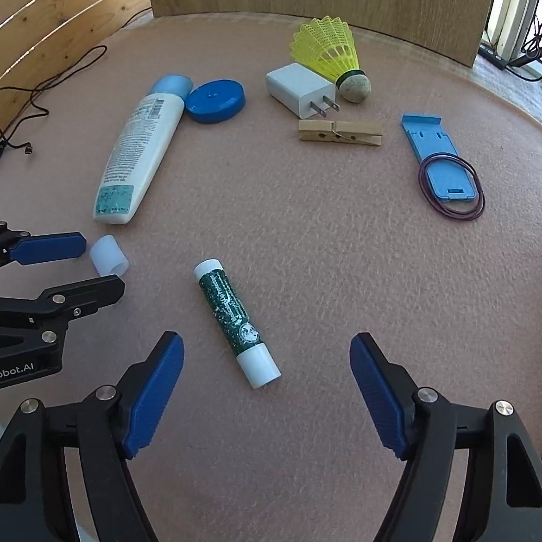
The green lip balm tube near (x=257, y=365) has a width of 15 millimetres.
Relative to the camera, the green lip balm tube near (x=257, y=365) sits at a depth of 126 millimetres.
